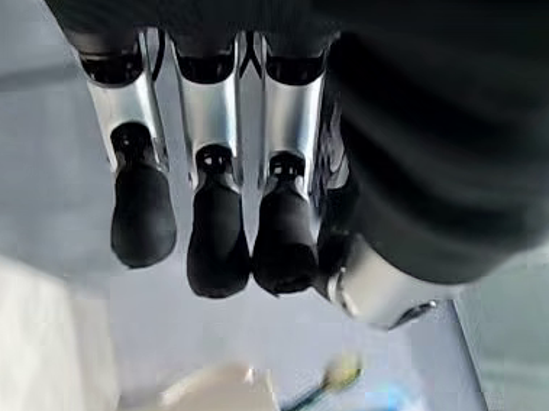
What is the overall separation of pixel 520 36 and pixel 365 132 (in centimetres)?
2.6

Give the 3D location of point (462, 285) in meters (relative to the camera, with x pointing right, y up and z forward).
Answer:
(0.034, -0.015, 0.083)

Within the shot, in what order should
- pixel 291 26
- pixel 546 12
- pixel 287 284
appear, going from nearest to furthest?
pixel 546 12
pixel 291 26
pixel 287 284

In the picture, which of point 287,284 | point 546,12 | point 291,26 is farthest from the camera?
point 287,284

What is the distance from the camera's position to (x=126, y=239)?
116 millimetres

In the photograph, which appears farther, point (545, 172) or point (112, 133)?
point (112, 133)

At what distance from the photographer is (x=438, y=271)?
80mm

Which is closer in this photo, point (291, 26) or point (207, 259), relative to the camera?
point (291, 26)

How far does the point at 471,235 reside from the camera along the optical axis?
0.229 ft

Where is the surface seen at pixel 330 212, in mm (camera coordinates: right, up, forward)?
(15, -2, 120)

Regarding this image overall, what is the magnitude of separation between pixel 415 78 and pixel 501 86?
0.011m

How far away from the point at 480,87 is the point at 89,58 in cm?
9.5

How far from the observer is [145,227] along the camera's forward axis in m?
0.117

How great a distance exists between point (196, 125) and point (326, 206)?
1.92 inches

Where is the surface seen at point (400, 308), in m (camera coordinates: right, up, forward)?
(0.027, -0.022, 0.095)

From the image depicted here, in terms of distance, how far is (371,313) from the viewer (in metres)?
0.100

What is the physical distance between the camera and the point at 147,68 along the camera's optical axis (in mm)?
126

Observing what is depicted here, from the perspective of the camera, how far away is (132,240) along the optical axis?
116 millimetres

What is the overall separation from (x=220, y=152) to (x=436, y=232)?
0.284ft

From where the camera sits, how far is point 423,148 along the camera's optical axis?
6.5 centimetres

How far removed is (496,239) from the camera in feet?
0.228

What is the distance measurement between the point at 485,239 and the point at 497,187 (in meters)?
0.010

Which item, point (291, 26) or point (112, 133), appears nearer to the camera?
point (291, 26)
